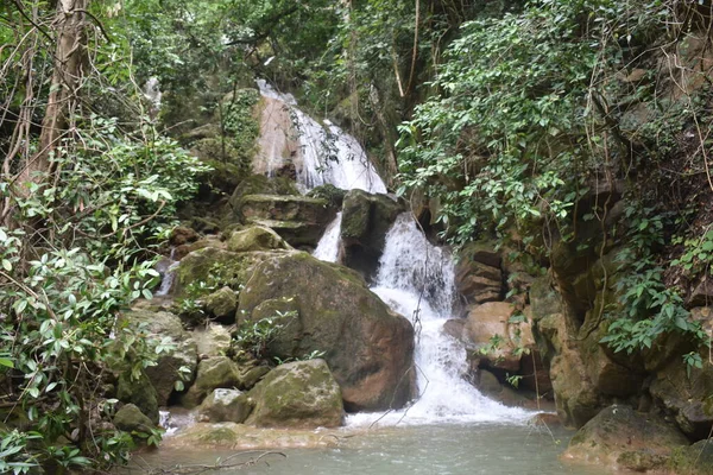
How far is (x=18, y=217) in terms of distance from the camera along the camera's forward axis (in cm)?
411

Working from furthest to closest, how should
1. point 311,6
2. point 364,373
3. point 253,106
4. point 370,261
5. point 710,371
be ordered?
1. point 253,106
2. point 370,261
3. point 311,6
4. point 364,373
5. point 710,371

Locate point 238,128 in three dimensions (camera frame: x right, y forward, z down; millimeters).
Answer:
(-3393, 17609, -3120)

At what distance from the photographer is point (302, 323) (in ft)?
31.4

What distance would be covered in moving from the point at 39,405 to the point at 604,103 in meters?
5.72

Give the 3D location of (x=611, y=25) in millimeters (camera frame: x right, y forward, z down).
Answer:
(2481, 5973, -2065)

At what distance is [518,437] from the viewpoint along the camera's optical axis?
24.6 ft

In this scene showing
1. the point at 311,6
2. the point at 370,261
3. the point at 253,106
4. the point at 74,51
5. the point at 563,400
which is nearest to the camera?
the point at 74,51

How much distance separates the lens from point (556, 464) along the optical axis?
19.9 ft

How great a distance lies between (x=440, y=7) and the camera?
1073 cm

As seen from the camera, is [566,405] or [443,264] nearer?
[566,405]

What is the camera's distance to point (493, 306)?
1117 centimetres

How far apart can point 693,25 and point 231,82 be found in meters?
8.30

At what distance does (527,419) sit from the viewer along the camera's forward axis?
8.71m

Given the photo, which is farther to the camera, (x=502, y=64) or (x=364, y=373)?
(x=364, y=373)

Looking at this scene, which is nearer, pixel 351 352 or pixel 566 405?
pixel 566 405

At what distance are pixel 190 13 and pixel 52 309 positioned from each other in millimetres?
10285

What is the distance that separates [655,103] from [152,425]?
6.27 m

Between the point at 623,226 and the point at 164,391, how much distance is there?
612 centimetres

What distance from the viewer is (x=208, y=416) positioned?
7969 millimetres

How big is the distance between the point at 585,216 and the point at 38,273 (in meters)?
5.34

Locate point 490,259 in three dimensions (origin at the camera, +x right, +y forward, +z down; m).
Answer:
(2.58, 11.86, 0.42)

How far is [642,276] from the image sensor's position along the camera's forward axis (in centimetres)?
604
